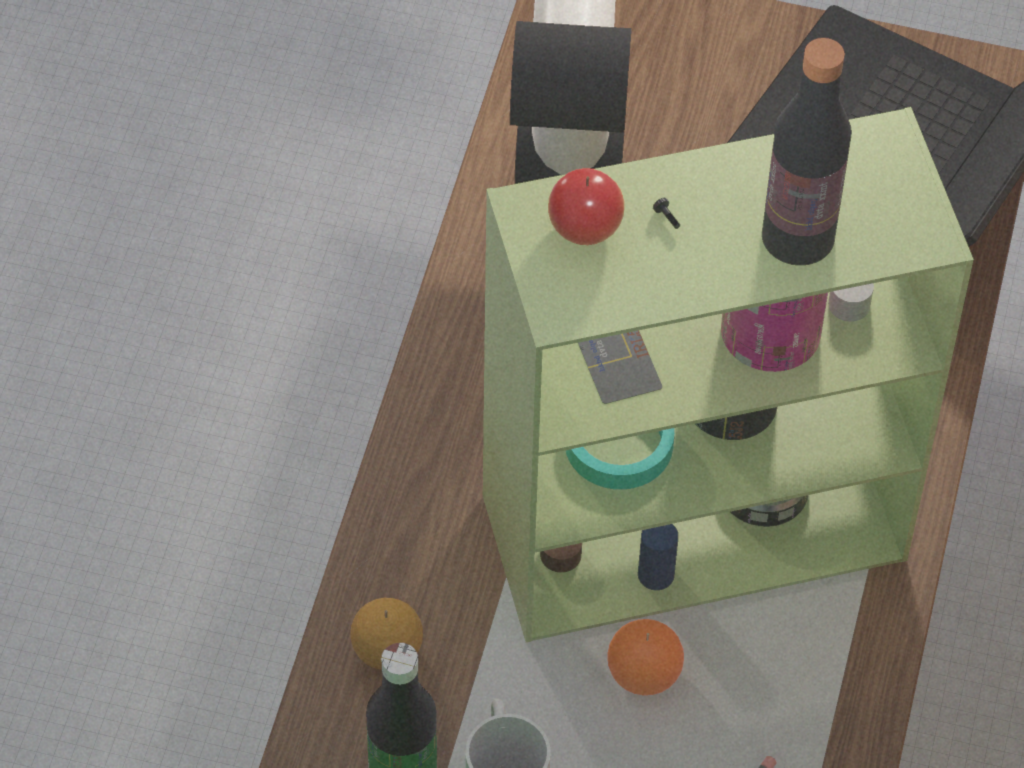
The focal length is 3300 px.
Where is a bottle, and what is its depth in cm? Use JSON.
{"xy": [808, 162], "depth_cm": 255.9}
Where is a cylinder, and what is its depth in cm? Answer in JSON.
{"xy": [851, 302], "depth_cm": 280.8}
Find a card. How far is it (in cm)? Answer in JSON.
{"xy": [620, 366], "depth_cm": 280.0}
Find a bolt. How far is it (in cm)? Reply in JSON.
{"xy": [664, 209], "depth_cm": 268.8}
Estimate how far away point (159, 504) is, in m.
3.851
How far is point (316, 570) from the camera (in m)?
3.804
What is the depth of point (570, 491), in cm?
291.4
